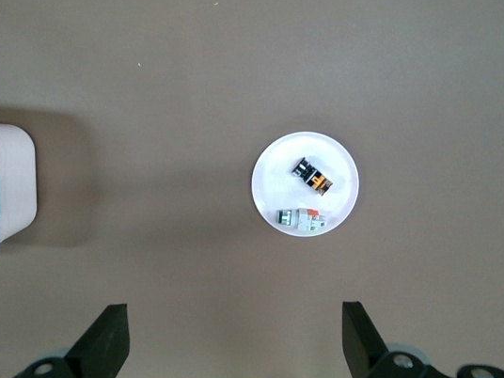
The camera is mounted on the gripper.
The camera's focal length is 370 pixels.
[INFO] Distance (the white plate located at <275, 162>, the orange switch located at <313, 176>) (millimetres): 74
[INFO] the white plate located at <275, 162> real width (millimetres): 190
